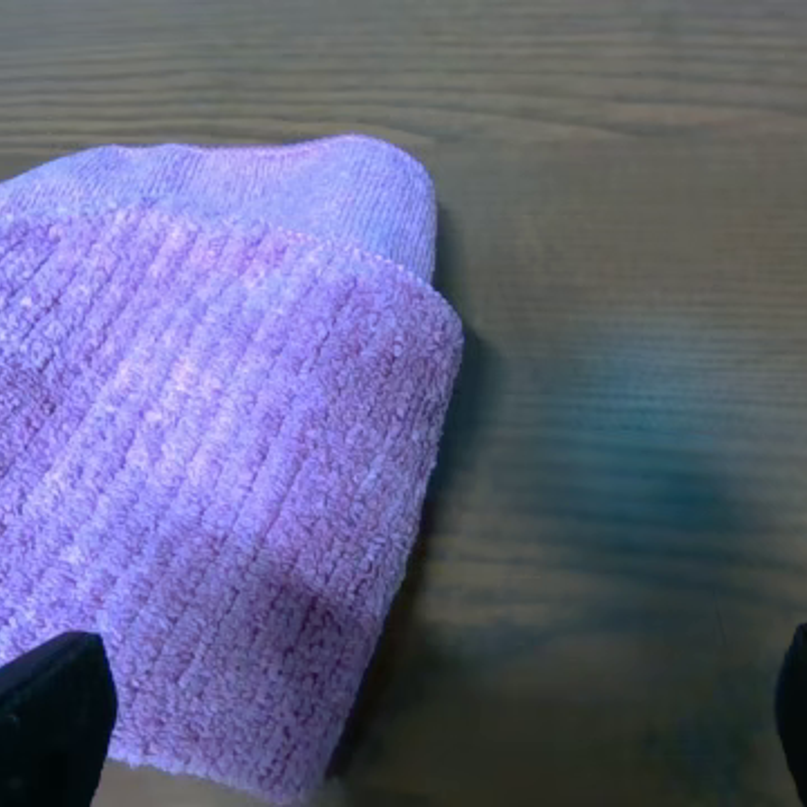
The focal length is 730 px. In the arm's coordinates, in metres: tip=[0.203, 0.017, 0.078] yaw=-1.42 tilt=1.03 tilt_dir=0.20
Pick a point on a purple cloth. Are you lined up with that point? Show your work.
Purple cloth: pixel (95, 438)
Going straight down, the gripper lands at: (455, 752)
Error right in the picture: about -0.077 m
Error up in the picture: about 0.057 m
Picture right, in the arm's axes = (cos(yaw), sin(yaw)) = (cos(-1.42), sin(-1.42)) = (0.150, -0.989)
Picture up, in the arm's axes = (-sin(yaw), cos(yaw)) = (0.989, 0.150)
Move = error right * picture right + error up * picture up = -0.077 * (0.150, -0.989) + 0.057 * (0.989, 0.150) = (0.045, 0.085) m
New position = tip + move = (0.203, 0.017) + (0.045, 0.085) = (0.248, 0.102) m
Length of the move = sqrt(0.045^2 + 0.085^2) = 0.096 m
Lined up (within 0.02 m)? 0.096 >= 0.02, so no
